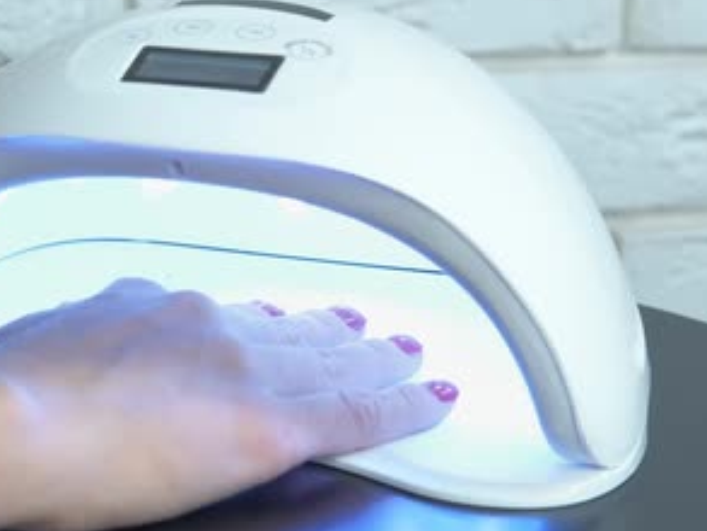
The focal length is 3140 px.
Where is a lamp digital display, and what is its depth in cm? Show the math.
Pixel: (203, 68)
Opposite edges: (129, 66), (278, 68)
Size in pixels = √((278 - 129)² + (68 - 66)²) = 149 px
True size ≈ 4.3 cm
Distance = focal length × true size / size in pixels = 3140 × 4.3 / 149 = 90.6 cm
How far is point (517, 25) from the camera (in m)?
1.180
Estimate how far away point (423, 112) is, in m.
0.887
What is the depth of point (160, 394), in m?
0.865
